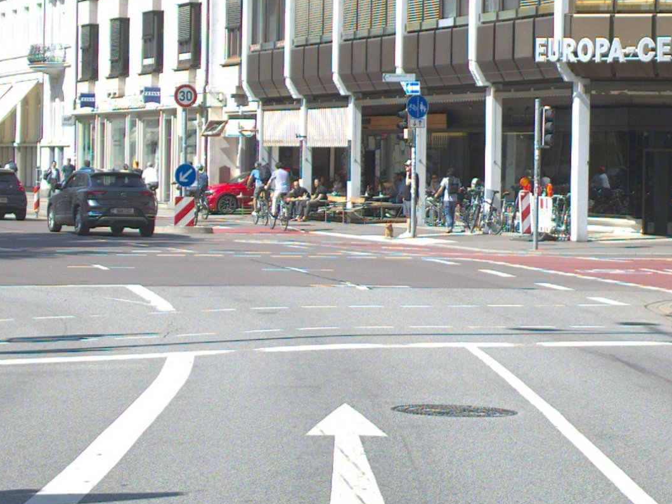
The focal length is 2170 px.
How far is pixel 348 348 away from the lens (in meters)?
20.8

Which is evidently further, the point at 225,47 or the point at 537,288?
the point at 225,47

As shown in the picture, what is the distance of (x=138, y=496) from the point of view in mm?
10753

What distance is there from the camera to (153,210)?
49.8m

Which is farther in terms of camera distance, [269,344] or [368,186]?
[368,186]

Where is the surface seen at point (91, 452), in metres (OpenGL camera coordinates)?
(-1.40, -1.14, -12.56)

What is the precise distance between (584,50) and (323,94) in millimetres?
18116

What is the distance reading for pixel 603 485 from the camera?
1131 centimetres

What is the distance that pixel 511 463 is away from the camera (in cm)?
1208

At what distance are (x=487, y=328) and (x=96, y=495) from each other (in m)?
13.7

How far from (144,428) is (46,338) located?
29.0ft

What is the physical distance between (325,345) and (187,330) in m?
2.66

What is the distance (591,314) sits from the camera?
89.6ft

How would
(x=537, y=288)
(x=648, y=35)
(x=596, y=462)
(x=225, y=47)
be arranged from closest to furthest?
(x=596, y=462) → (x=537, y=288) → (x=648, y=35) → (x=225, y=47)

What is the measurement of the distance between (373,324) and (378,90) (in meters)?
39.6

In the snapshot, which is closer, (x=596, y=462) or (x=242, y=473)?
(x=242, y=473)

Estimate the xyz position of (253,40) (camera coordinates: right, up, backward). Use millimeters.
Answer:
(-2780, 7070, -73250)

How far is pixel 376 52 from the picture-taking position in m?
61.7

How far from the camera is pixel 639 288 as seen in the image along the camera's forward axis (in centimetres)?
3271

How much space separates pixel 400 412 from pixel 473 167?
49.7 m

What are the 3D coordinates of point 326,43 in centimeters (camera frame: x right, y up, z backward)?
(-30, 629, -6581)

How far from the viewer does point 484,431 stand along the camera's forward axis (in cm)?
1369

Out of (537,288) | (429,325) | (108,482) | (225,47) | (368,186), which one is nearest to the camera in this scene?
(108,482)
